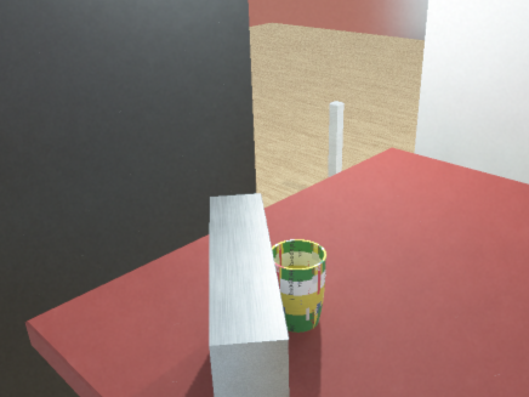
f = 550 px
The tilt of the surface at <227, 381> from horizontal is 90 degrees.
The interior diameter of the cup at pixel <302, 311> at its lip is 0.046 metres.
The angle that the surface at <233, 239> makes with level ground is 0 degrees.
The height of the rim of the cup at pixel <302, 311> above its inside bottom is 0.063 metres.
